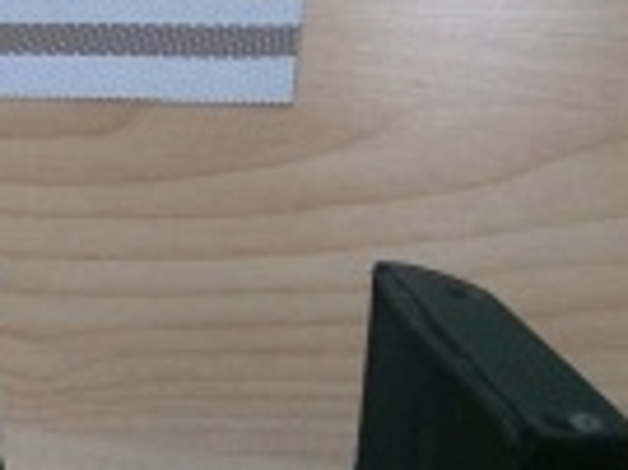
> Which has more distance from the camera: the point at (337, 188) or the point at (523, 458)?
point at (337, 188)
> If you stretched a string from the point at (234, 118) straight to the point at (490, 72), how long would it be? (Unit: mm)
54
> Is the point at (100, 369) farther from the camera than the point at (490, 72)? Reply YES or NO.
NO
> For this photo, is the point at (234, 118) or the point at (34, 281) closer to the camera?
point at (34, 281)
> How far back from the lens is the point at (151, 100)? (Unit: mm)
219
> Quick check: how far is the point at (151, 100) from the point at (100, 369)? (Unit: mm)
69
